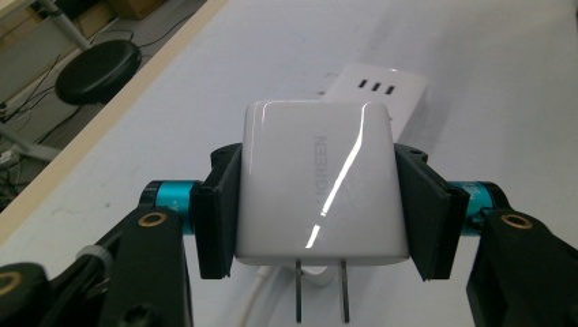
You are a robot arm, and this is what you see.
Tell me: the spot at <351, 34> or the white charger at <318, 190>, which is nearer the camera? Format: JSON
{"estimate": "white charger at <318, 190>"}

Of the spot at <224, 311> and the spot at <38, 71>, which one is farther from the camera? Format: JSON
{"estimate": "spot at <38, 71>"}

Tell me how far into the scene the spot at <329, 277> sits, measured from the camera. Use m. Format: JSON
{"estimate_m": 0.214}

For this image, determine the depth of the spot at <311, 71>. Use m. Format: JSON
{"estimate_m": 0.373}

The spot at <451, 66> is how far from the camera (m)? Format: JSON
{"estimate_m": 0.327}

